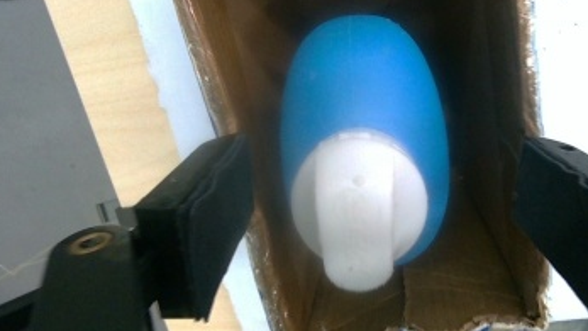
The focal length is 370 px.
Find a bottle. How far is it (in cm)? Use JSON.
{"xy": [363, 133], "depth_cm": 8.8}
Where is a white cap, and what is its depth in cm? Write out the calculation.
Position in the image: (358, 194)
Opposite edges: (308, 158), (404, 254)
Size in pixels = sqrt((404 - 308)^2 + (254 - 158)^2) = 136 px
True size ≈ 3.1 cm
Depth = focal length * true size / size in pixels = 370 * 3.1 / 136 = 8.4 cm
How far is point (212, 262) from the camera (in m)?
0.074
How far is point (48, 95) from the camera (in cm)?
105.8
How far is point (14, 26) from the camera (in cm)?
102.1
